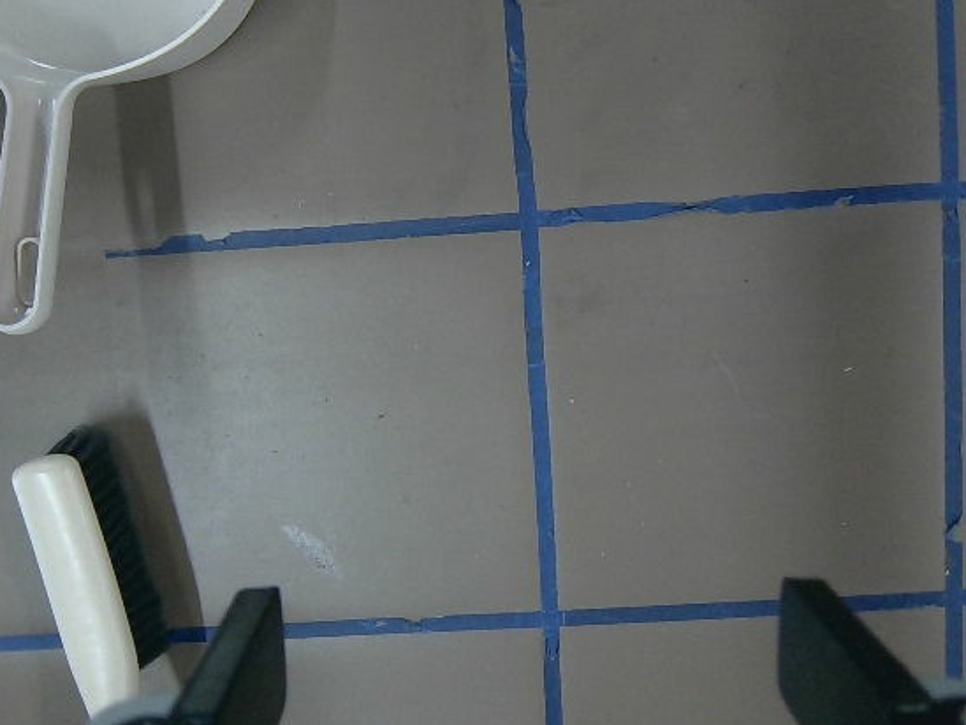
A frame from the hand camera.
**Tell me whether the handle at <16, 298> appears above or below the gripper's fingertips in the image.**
above

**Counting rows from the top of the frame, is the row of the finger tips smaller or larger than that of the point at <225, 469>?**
larger

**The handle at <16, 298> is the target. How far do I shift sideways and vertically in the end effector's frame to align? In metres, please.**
left by 0.236, then up by 0.035

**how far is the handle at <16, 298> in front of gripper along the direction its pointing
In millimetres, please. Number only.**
253

